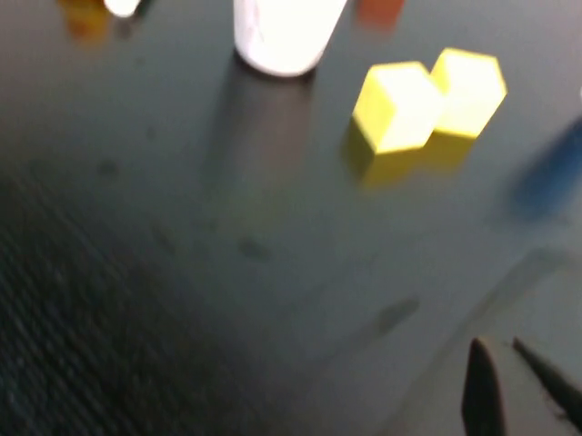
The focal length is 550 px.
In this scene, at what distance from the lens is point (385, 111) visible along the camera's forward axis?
1.002 feet

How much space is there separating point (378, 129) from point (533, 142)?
0.11 meters

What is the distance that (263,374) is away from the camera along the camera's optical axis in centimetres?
22.2

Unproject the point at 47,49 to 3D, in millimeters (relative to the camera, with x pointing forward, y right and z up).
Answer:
(300, -128, 95)

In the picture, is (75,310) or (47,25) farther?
(47,25)

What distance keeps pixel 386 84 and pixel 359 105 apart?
0.083 feet

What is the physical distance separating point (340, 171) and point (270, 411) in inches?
5.37

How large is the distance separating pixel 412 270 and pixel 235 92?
14.3cm

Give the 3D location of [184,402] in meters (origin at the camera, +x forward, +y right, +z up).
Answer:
(0.208, -0.037, -0.068)

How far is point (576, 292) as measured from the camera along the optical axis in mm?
287

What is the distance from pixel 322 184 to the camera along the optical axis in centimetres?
28.8

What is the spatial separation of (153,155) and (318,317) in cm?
11.5

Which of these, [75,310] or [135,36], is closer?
[75,310]

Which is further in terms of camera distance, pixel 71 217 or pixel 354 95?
pixel 354 95

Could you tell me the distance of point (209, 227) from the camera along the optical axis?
25.7 centimetres

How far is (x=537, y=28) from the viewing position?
0.46 m

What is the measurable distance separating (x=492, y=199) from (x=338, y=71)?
12.7 centimetres

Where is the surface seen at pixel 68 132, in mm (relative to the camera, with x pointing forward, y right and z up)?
(272, -106, 45)

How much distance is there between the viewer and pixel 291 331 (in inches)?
9.29

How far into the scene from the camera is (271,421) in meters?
0.21

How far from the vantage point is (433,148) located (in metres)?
0.32
